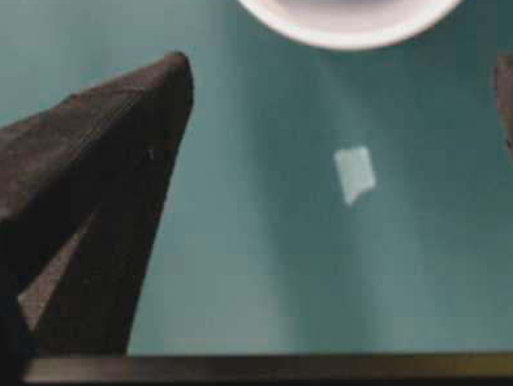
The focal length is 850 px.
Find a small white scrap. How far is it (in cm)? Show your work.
Location: (353, 162)
Edges: (350, 149), (361, 195)
Size in pixels = √((361 - 350)² + (195 - 149)²) = 47 px
Physical size ≈ 1.7 cm
Distance from the camera = focal length × physical size / size in pixels = 850 × 1.7 / 47 = 30.7 cm
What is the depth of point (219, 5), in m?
0.31
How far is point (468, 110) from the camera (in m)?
0.30
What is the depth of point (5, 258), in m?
0.08
